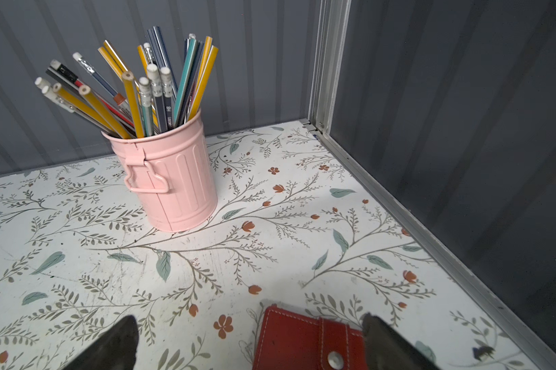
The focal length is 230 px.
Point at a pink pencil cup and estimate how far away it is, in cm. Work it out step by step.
Pixel: (165, 161)
Opposite edges: (126, 185), (209, 167)
Span in pixels = √((209 - 126)² + (185 - 167)²) = 85 px
Actual span ≈ 8.4 cm
Depth = focal length × actual span / span in pixels = 230 × 8.4 / 85 = 22.7 cm
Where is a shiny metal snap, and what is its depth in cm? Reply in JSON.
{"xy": [335, 359], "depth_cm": 15.0}
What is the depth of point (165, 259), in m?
0.24
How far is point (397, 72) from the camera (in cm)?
29.4
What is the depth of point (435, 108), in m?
0.26
